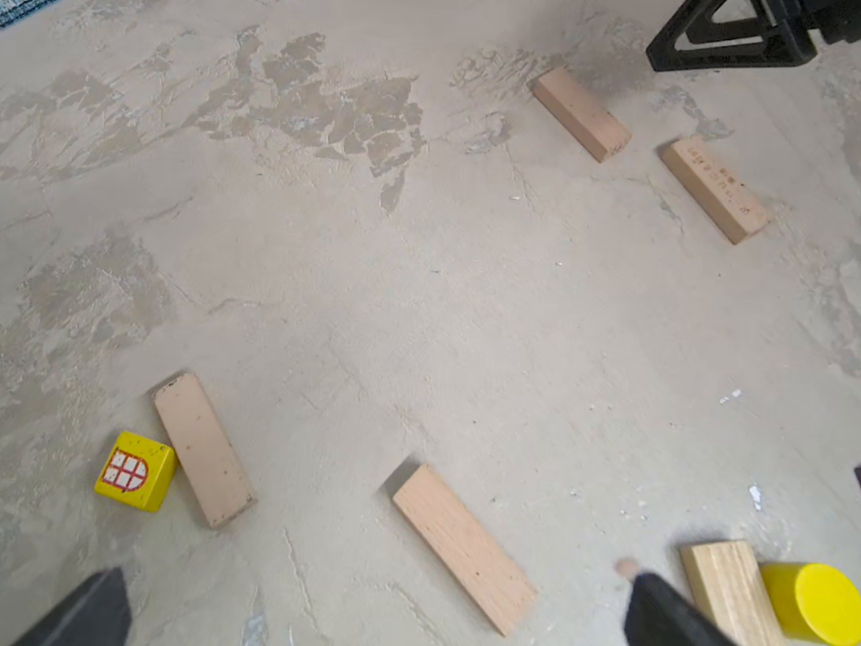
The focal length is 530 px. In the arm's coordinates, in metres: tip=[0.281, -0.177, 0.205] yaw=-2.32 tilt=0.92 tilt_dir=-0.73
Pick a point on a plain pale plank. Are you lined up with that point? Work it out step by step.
Plain pale plank: at (482, 566)
Where the gripper would land if lowered straight down: (382, 532)
Gap right in the picture ≈ 0.048 m
Gap up in the picture ≈ -0.014 m
Picture right, in the arm's axes = (cos(yaw), sin(yaw)) = (cos(-2.32), sin(-2.32)) = (-0.681, -0.732)
Picture up, in the arm's axes = (-sin(yaw), cos(yaw)) = (0.732, -0.681)
Move = gap right × picture right + gap up × picture up = 0.048 × (-0.681, -0.732) + (-0.014) × (0.732, -0.681) = (-0.043, -0.026) m
Goal = tip + move = (0.281, -0.177) + (-0.043, -0.026) = (0.238, -0.203) m
Distance to move = √((-0.043)² + (-0.026)²) = 0.050 m
Lined up (within 0.02 m)? 0.050 ≥ 0.02, so no
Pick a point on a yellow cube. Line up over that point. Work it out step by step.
Yellow cube: at (141, 465)
Where the gripper would land if lowered straight down: (382, 532)
Gap right in the picture ≈ -0.121 m
Gap up in the picture ≈ 0.031 m
Picture right, in the arm's axes = (cos(yaw), sin(yaw)) = (cos(-2.32), sin(-2.32)) = (-0.681, -0.732)
Picture up, in the arm's axes = (-sin(yaw), cos(yaw)) = (0.732, -0.681)
Move = gap right × picture right + gap up × picture up = -0.121 × (-0.681, -0.732) + 0.031 × (0.732, -0.681) = (0.105, 0.067) m
Goal = tip + move = (0.281, -0.177) + (0.105, 0.067) = (0.386, -0.110) m
Distance to move = √(0.105² + 0.067²) = 0.125 m
Lined up before the move (within 0.02 m)? 0.125 ≥ 0.02, so no
